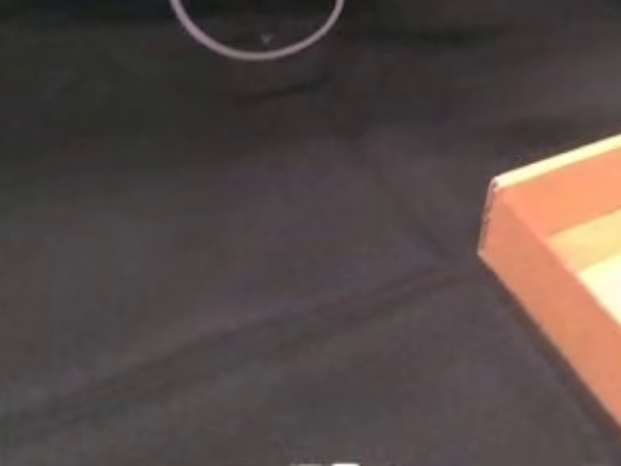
**Question:** Tell me how far into the scene the spot at pixel x=564, y=96 sits, measured from the camera. A rough figure will do.
**Answer:** 0.40m

**Question:** Depth estimate for the spot at pixel x=127, y=355, please. A rough figure will do.
**Answer:** 0.29m

**Question:** The spot at pixel x=522, y=152: more than 0.7m from the lens or not?
**Answer:** no

